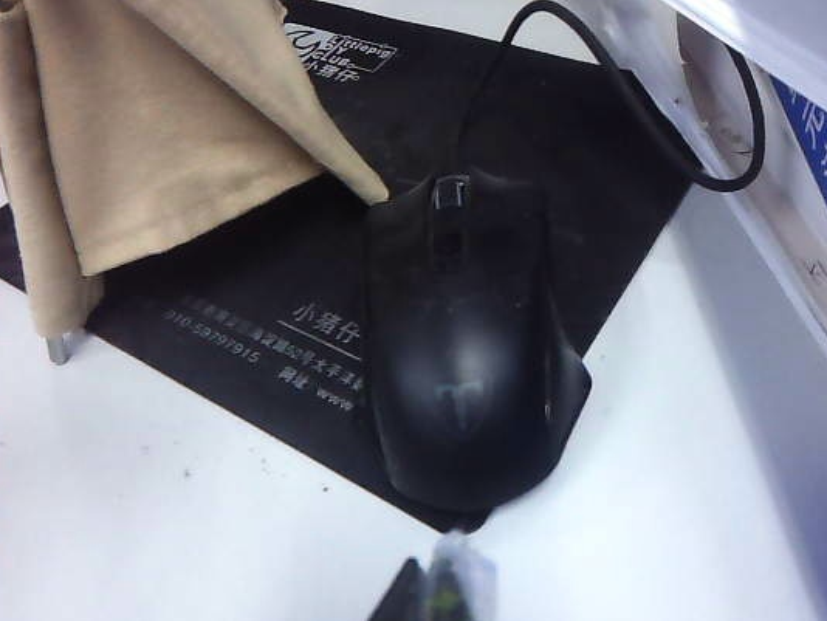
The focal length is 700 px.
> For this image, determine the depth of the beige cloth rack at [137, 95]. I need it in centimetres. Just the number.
19.6
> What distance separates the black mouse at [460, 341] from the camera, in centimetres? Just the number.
18.5
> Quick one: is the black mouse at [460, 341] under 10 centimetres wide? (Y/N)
Y.
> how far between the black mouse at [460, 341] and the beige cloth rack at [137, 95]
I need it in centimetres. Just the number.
11.3
